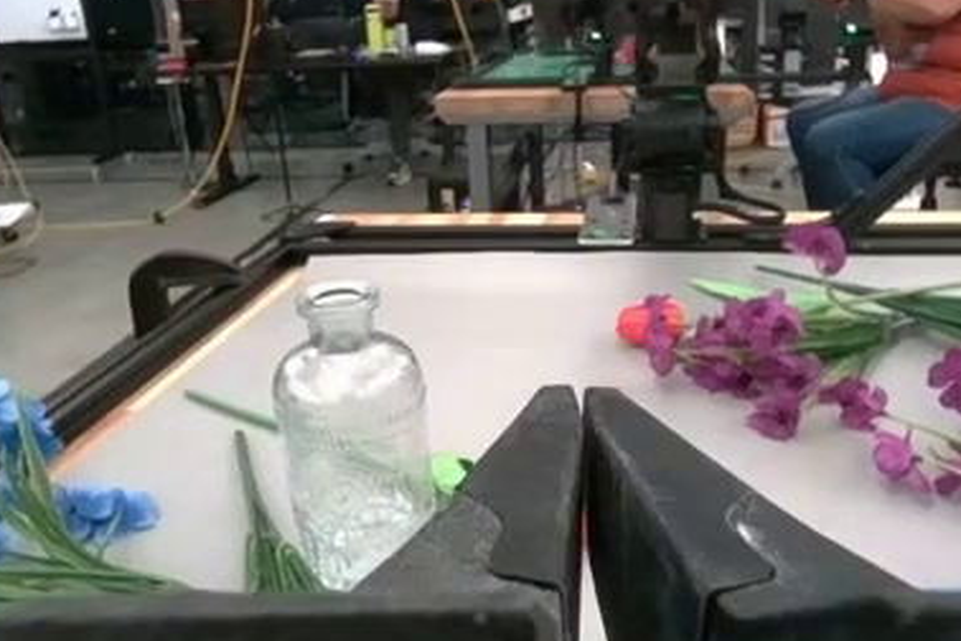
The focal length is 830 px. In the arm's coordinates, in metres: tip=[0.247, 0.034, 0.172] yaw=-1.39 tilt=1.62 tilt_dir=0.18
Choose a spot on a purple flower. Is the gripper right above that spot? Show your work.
Purple flower: pixel (852, 392)
Going straight down, the gripper lands: below the image
Error right in the image ≈ 0.184 m
Error up in the image ≈ 0.330 m
Image right, in the arm's axes = (cos(yaw), sin(yaw)) = (cos(-1.39), sin(-1.39)) = (0.180, -0.984)
Image up, in the arm's axes = (-sin(yaw), cos(yaw)) = (0.984, 0.180)
Move = error right × image right + error up × image up = 0.184 × (0.180, -0.984) + 0.330 × (0.984, 0.180) = (0.358, -0.122) m
Target = tip + move = (0.247, 0.034) + (0.358, -0.122) = (0.605, -0.088) m
Distance to move = √(0.358² + (-0.122)²) = 0.378 m
Lined up (within 0.02 m)? 0.378 ≥ 0.02, so no
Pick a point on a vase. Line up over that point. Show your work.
Vase: pixel (349, 382)
Going straight down, the gripper lands: below the image
Error right in the image ≈ -0.077 m
Error up in the image ≈ 0.213 m
Image right, in the arm's axes = (cos(yaw), sin(yaw)) = (cos(-1.39), sin(-1.39)) = (0.180, -0.984)
Image up, in the arm's axes = (-sin(yaw), cos(yaw)) = (0.984, 0.180)
Move = error right × image right + error up × image up = -0.077 × (0.180, -0.984) + 0.213 × (0.984, 0.180) = (0.196, 0.114) m
Target = tip + move = (0.247, 0.034) + (0.196, 0.114) = (0.443, 0.148) m
Distance to move = √(0.196² + 0.114²) = 0.227 m
Lined up before moving (within 0.02 m)? 0.227 ≥ 0.02, so no
